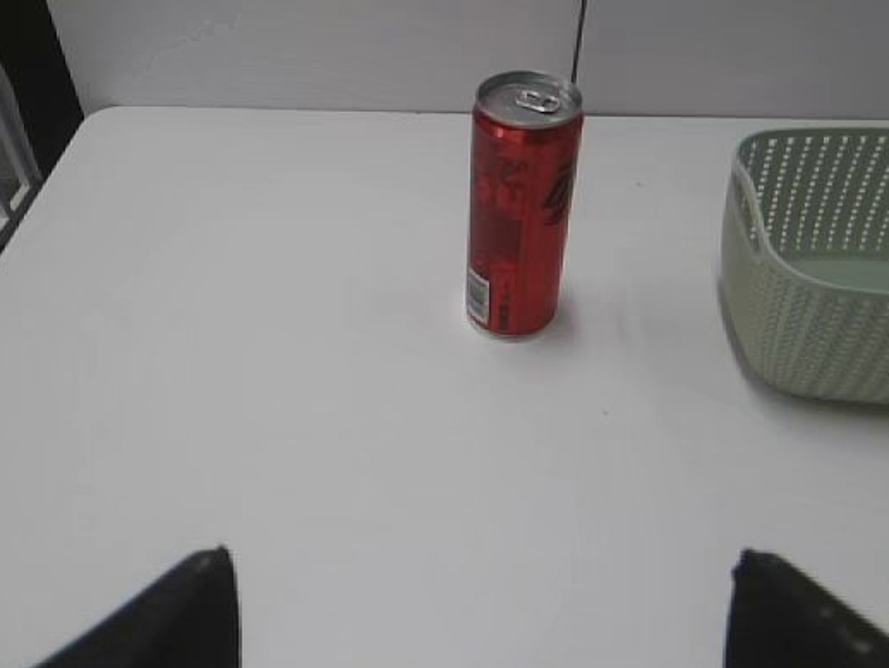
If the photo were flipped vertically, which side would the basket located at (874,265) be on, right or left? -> right
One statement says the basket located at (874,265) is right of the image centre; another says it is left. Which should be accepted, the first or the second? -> the first
